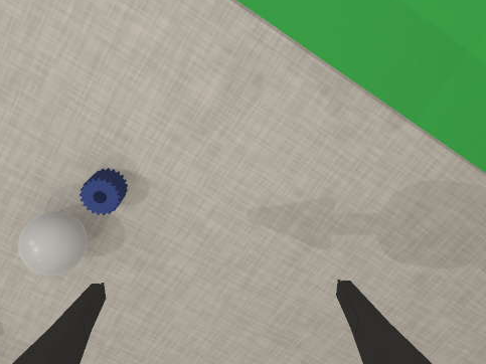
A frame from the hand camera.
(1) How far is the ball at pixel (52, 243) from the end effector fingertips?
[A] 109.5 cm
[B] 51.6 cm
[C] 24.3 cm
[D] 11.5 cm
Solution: [D]
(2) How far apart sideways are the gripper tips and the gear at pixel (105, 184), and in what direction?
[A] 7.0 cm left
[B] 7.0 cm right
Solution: [A]
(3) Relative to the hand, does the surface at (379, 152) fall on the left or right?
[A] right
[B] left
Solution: [A]
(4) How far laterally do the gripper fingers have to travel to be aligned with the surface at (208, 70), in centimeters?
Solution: 0.7 cm left
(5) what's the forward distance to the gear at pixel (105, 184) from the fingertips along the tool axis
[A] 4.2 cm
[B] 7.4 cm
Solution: [B]
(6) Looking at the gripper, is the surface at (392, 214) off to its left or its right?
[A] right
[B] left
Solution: [A]
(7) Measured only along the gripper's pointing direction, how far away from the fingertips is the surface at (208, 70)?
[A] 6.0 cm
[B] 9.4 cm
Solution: [B]
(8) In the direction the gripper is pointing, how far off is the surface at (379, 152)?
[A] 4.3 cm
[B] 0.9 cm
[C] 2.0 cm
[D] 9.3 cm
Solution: [D]
